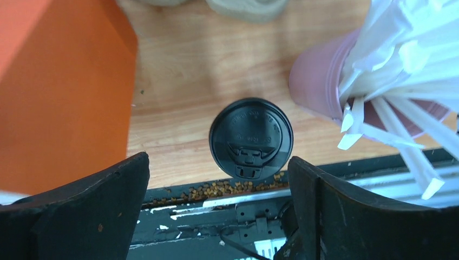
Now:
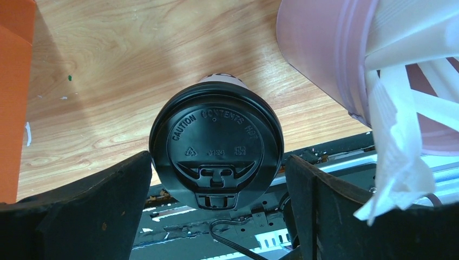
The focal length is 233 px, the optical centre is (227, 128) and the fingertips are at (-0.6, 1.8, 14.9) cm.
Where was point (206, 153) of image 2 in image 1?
[246, 139]
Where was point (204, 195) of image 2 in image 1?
[240, 167]
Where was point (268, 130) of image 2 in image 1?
[286, 129]
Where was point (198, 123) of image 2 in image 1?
[246, 118]
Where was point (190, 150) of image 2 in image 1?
[237, 136]
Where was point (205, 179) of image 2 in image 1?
[242, 157]
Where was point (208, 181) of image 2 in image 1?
[244, 158]
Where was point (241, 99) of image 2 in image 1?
[272, 108]
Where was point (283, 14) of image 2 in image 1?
[295, 70]
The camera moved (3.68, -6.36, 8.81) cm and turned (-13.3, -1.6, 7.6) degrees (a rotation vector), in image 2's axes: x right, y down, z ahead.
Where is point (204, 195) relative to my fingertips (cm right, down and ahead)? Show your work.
In image 1: (240, 167)
Lens distortion: small
Without the rotation = (240, 167) rotated by (13.3, 1.6, -7.6) degrees = (248, 110)
Disparity in y = 110 - 195 = -85 px
Pixels from centre = 110 - 128 = -18 px
Depth = (focal length · move down - pixels from centre · move ahead) / disparity = (233 · (-6.36) - (-18) · 8.81) / (-85) = (-1481.88 - (-158.58)) / (-85) = -1323.3 / (-85) = 15.6 cm
Right of the camera = (x - centre x) · depth / focal length = (204 - 227) · 15.6 / 233 = -1.5 cm
Down from the camera = (y - centre y) · depth / focal length = (195 - 128) · 15.6 / 233 = 4.5 cm
From the fingertips = (right, down, depth) - fingertips = (-1.5, 4.5, 15.6) - (-0.6, 1.8, 14.9) = (-0.9, 2.7, 0.7) cm
Would closing now pinch that exact spot? no
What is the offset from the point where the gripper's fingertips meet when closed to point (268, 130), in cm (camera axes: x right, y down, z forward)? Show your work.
In image 1: (286, 129)
Lens distortion: small
Without the rotation = (286, 129) rotated by (13.3, 1.6, -7.6) degrees = (291, 65)
Disparity in y = 65 - 130 = -65 px
Pixels from centre = 65 - 128 = -63 px
Depth = (focal length · move down - pixels from centre · move ahead) / disparity = (233 · (-6.36) - (-63) · 8.81) / (-65) = (-1481.88 - (-555.03)) / (-65) = -926.85 / (-65) = 14.3 cm
Right of the camera = (x - centre x) · depth / focal length = (268 - 227) · 14.3 / 233 = 2.5 cm
Down from the camera = (y - centre y) · depth / focal length = (130 - 128) · 14.3 / 233 = 0.1 cm
From the fingertips = (right, down, depth) - fingertips = (2.5, 0.1, 14.3) - (-0.6, 1.8, 14.9) = (3.1, -1.7, -0.6) cm
Would closing now pinch that exact spot? maybe
